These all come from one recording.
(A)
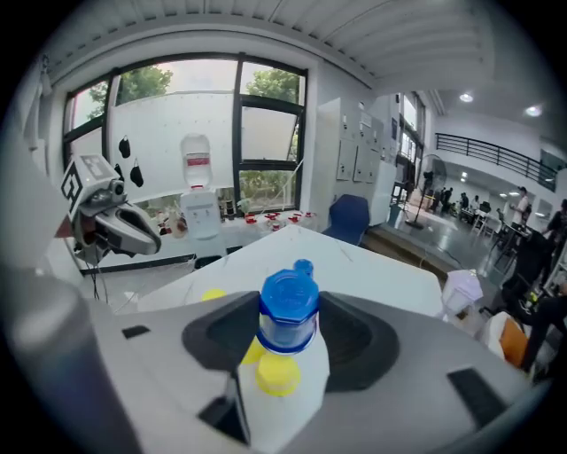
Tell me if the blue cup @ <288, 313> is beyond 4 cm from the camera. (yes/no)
Yes.

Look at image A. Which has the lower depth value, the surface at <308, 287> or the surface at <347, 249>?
The surface at <308, 287>.

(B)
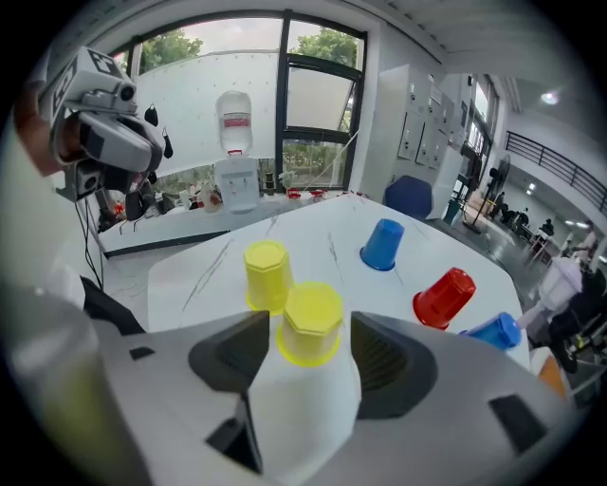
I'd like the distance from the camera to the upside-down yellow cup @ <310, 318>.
9.7 cm.

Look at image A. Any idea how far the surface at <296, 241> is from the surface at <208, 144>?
114.6 cm.

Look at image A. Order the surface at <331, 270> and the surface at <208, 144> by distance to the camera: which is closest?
The surface at <331, 270>.

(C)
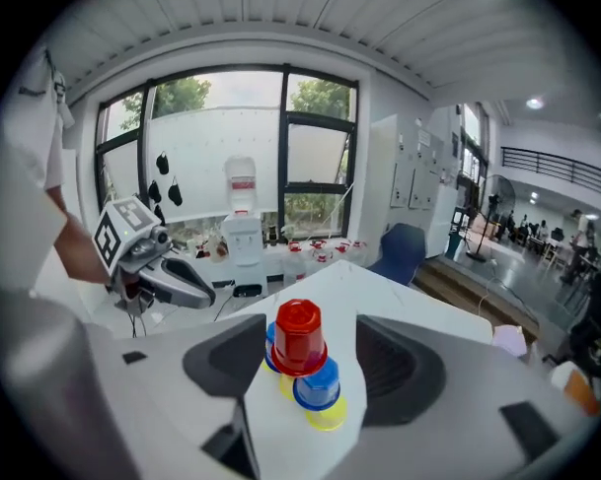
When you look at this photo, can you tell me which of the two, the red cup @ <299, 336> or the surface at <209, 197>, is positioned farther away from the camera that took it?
The surface at <209, 197>.

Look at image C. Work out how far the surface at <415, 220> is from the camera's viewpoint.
145.8 cm.

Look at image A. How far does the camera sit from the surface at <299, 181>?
197.1 cm.

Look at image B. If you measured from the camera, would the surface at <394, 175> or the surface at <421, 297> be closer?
The surface at <421, 297>.

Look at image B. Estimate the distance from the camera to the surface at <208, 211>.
126.7 cm.

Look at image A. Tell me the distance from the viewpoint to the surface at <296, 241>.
56.2 cm.

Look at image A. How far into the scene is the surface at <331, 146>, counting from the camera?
130.5 cm.

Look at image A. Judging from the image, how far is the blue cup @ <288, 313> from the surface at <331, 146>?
160.1 cm.

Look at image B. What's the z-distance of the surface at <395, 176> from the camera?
120.5 cm.

